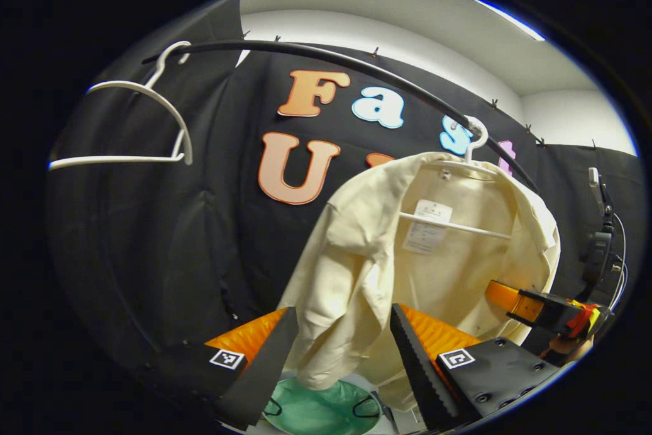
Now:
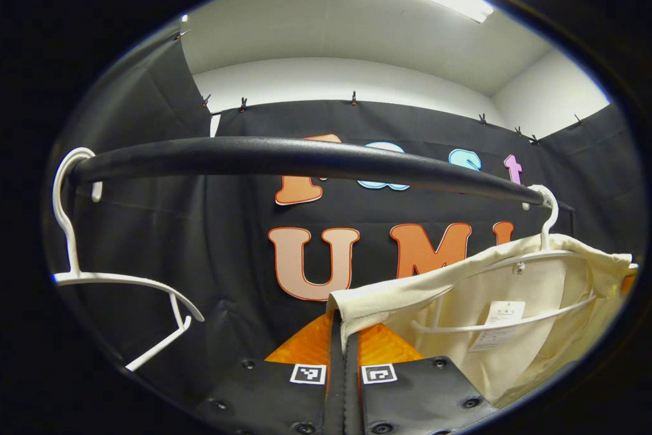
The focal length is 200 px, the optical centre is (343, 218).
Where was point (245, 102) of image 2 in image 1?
[278, 39]
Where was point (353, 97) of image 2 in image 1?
[375, 51]
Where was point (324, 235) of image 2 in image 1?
[310, 144]
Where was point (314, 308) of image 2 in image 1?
[282, 211]
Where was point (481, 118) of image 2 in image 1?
[493, 102]
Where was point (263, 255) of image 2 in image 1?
[253, 155]
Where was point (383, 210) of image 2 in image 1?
[367, 138]
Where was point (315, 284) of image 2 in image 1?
[290, 186]
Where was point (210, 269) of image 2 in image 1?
[204, 161]
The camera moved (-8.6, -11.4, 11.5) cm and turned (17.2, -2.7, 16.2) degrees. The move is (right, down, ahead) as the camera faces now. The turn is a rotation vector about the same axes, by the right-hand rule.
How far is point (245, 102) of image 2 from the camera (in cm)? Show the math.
In image 1: (278, 39)
Lens distortion: too large to triangulate
Depth by eye ≈ 83.8 cm
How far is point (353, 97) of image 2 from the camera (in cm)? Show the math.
In image 1: (375, 51)
Lens distortion: too large to triangulate
Depth by eye ≈ 84.0 cm
